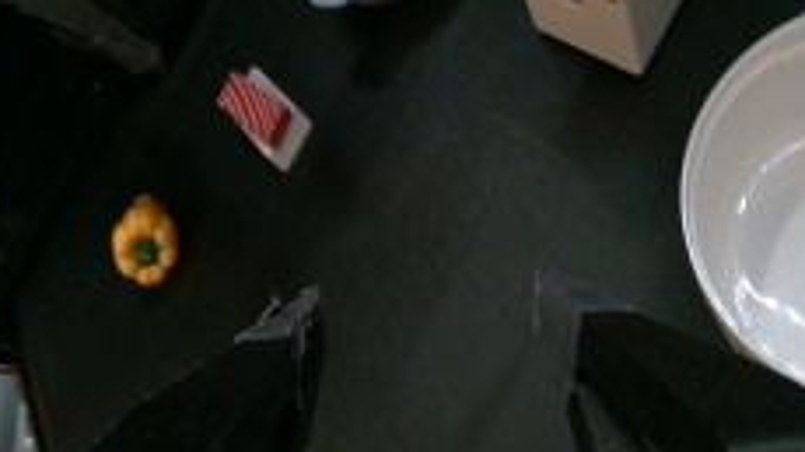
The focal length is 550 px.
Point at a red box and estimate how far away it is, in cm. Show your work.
Pixel: (264, 117)
Endpoints: (227, 77), (299, 148)
Span in the image = √((299 − 227)² + (148 − 77)²) = 101 px
Actual span ≈ 7.9 cm
Distance = focal length × actual span ÷ span in the image = 550 × 7.9 ÷ 101 = 43.0 cm
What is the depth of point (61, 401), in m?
0.51
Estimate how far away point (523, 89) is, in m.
0.34
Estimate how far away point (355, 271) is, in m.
0.37
